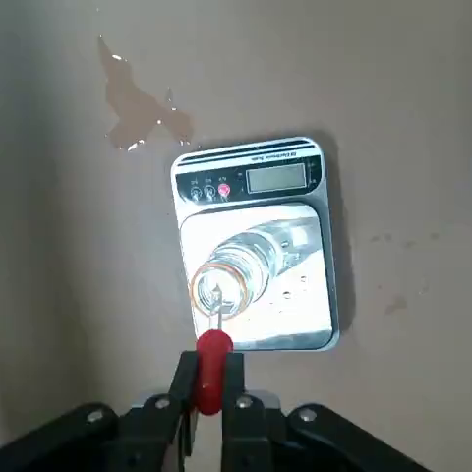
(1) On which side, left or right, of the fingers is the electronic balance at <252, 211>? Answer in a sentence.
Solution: With the gripper as reference, the electronic balance sits to the right.
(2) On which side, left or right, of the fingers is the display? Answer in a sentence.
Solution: With the gripper as reference, the display sits to the right.
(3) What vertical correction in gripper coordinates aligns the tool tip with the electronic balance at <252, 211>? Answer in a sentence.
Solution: The up/down offset of the electronic balance at <252, 211> from the tool axis, in gripper coordinates, is 55 millimeters up.
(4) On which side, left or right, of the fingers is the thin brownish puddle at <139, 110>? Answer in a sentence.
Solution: With the gripper as reference, the thin brownish puddle at <139, 110> sits to the left.
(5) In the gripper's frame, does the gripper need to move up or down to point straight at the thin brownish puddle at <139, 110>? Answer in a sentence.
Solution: For pointing at the thin brownish puddle at <139, 110>, the required vertical shift in the gripper frame is up.
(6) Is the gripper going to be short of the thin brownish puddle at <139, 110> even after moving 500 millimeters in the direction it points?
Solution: No
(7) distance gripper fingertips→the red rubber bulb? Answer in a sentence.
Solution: Distance from the claw tips to the red rubber bulb is estimated at 12 millimeters.
